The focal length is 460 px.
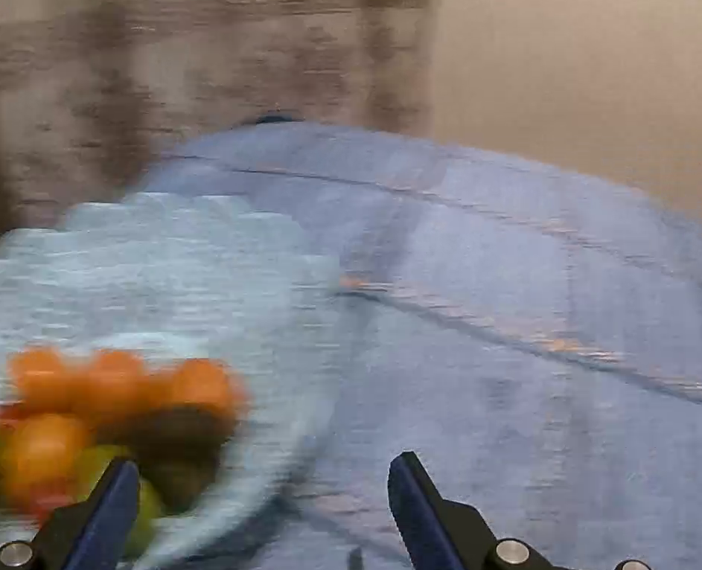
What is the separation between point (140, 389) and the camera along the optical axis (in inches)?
6.67

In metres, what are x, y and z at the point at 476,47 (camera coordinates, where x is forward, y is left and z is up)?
(0.955, -0.315, 0.560)

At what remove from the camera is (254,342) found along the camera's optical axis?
8.39 inches

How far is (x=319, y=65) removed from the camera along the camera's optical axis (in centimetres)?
66.0

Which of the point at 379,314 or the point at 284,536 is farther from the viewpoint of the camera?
the point at 379,314

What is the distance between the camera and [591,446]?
188 mm

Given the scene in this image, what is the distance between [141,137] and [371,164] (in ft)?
0.774

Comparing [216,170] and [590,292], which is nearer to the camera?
[590,292]

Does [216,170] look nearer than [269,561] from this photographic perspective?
No

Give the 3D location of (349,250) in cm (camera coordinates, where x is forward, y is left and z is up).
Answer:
(29.8, 0.1, 2.2)

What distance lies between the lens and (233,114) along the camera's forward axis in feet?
1.928

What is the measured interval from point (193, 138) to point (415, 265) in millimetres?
316

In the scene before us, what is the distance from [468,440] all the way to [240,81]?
55.0 centimetres

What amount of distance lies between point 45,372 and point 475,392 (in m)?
0.202

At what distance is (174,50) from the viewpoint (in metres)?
0.406

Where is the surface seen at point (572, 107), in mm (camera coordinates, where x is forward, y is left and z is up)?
(933, -532, 423)

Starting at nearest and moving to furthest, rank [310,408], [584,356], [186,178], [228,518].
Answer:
[228,518], [310,408], [584,356], [186,178]

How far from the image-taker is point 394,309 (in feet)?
0.838

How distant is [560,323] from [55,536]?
0.263m

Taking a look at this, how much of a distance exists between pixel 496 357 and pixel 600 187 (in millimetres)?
304

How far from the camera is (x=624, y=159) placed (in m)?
0.929

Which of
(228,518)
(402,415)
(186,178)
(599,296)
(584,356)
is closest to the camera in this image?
(228,518)

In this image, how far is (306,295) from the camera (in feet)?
0.636
